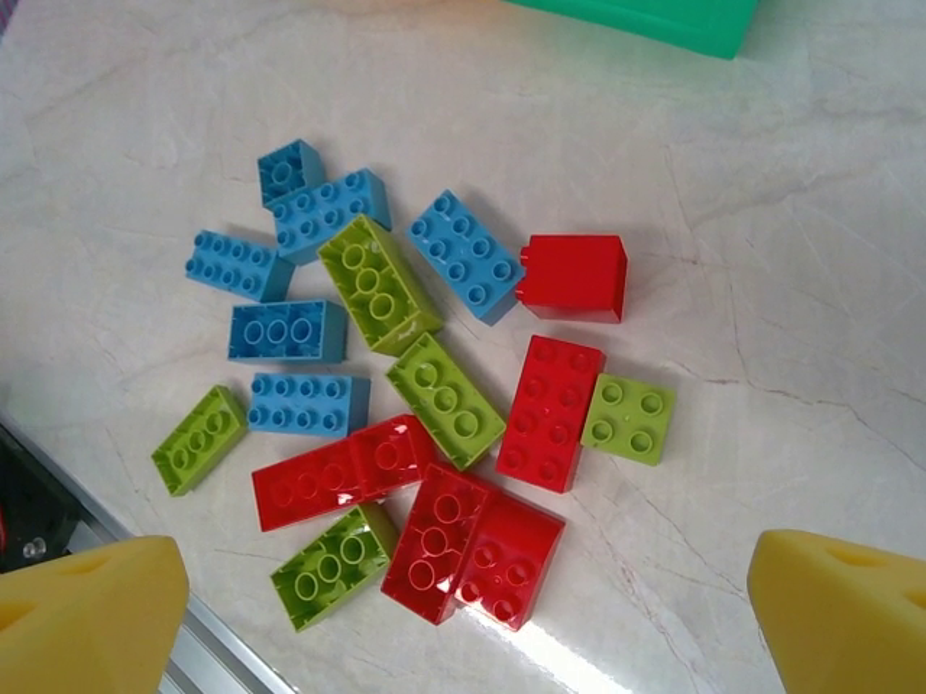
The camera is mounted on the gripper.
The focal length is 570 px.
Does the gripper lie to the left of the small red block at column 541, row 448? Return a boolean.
True
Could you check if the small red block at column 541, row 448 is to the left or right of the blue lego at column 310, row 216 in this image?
Right
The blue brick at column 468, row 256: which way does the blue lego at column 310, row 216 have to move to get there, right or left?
Right
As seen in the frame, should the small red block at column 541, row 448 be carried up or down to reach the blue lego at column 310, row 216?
Up
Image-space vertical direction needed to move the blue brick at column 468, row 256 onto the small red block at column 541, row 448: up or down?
Down
